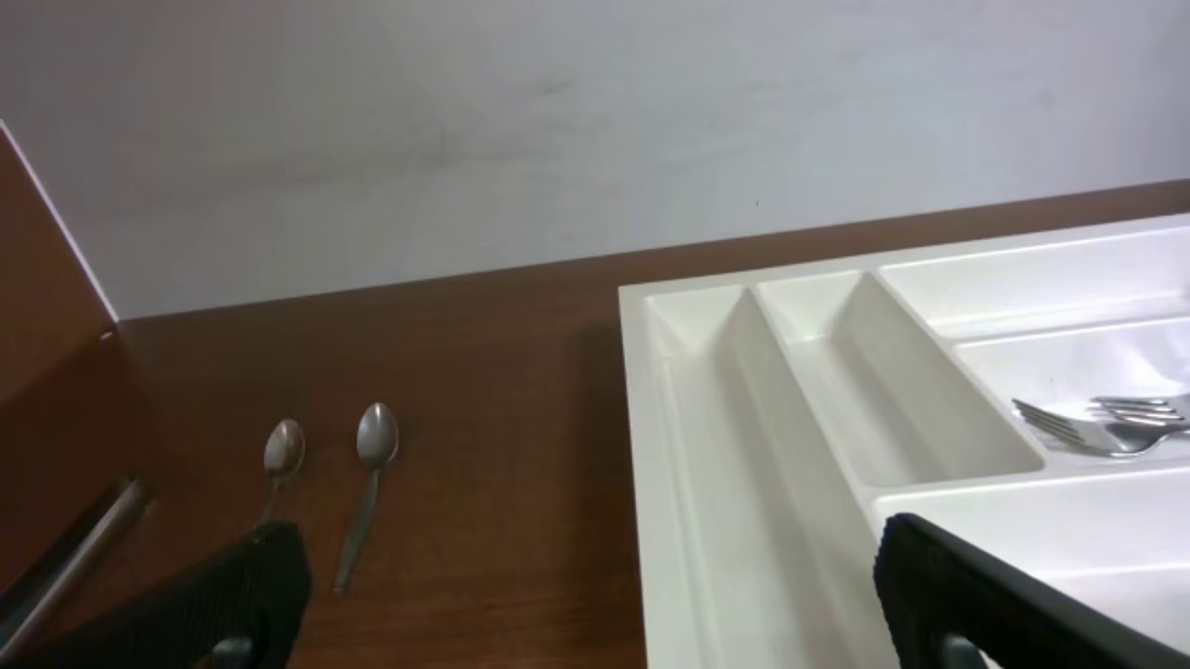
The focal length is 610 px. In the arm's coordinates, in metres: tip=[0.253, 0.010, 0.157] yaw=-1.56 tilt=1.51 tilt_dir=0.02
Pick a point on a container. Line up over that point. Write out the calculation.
Container: at (744, 428)
Where the gripper would land: below the picture
Error right in the picture ≈ 0.068 m
Error up in the picture ≈ 0.230 m
Picture right, in the arm's axes = (cos(yaw), sin(yaw)) = (cos(-1.56), sin(-1.56)) = (0.011, -1.000)
Picture up, in the arm's axes = (-sin(yaw), cos(yaw)) = (1.000, 0.011)
Move = error right × picture right + error up × picture up = 0.068 × (0.011, -1.000) + 0.230 × (1.000, 0.011) = (0.231, -0.065) m
Goal = tip + move = (0.253, 0.010) + (0.231, -0.065) = (0.484, -0.055) m
Distance to move = √(0.231² + (-0.065)²) = 0.240 m
Lined up to begin with (within 0.02 m)? 0.240 ≥ 0.02, so no
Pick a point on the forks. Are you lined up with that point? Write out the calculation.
Forks: at (1107, 424)
Where the gripper would land: below the picture
Error right in the picture ≈ 0.259 m
Error up in the picture ≈ 0.195 m
Picture right, in the arm's axes = (cos(yaw), sin(yaw)) = (cos(-1.56), sin(-1.56)) = (0.011, -1.000)
Picture up, in the arm's axes = (-sin(yaw), cos(yaw)) = (1.000, 0.011)
Move = error right × picture right + error up × picture up = 0.259 × (0.011, -1.000) + 0.195 × (1.000, 0.011) = (0.198, -0.257) m
Goal = tip + move = (0.253, 0.010) + (0.198, -0.257) = (0.451, -0.247) m
Distance to move = √(0.198² + (-0.257)²) = 0.324 m
Lined up (within 0.02 m)? 0.324 ≥ 0.02, so no
